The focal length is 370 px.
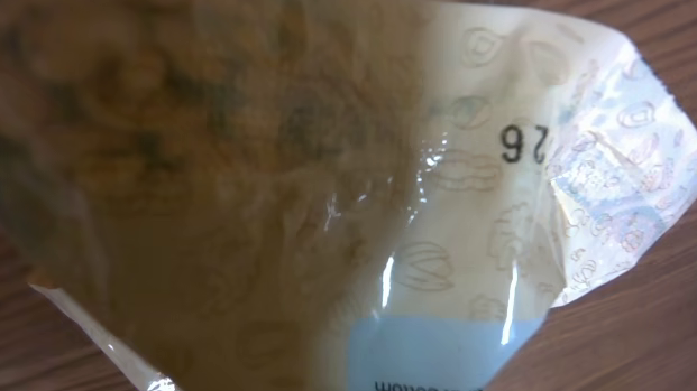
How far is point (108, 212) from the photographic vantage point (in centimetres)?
12.9

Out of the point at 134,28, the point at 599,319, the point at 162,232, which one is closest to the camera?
the point at 134,28

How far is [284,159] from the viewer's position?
13.8cm

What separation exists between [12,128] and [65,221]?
3.3 cm

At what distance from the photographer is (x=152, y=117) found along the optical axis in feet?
0.395

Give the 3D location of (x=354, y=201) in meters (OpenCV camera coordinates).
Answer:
(0.002, 0.002, 0.145)

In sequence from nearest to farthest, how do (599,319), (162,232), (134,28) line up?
(134,28) < (162,232) < (599,319)

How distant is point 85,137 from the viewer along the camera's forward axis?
0.386 feet

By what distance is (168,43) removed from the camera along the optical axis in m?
0.114

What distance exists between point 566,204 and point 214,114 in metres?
0.151

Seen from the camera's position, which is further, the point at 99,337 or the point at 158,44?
the point at 99,337

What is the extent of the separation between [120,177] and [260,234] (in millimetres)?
53

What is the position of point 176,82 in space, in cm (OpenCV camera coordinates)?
(-5.6, -3.7, 11.8)

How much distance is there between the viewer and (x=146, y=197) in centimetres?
13.1

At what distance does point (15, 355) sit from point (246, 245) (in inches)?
3.81

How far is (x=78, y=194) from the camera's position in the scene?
0.405 ft

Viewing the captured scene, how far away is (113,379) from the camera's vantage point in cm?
15.6

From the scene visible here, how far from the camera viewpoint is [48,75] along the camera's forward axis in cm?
10.9

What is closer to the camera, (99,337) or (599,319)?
(99,337)

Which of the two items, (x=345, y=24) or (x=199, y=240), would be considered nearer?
(x=345, y=24)

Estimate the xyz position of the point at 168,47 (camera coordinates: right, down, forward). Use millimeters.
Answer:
(-56, -46, 114)

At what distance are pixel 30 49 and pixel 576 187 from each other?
20.4 centimetres

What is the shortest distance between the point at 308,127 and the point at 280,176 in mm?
22
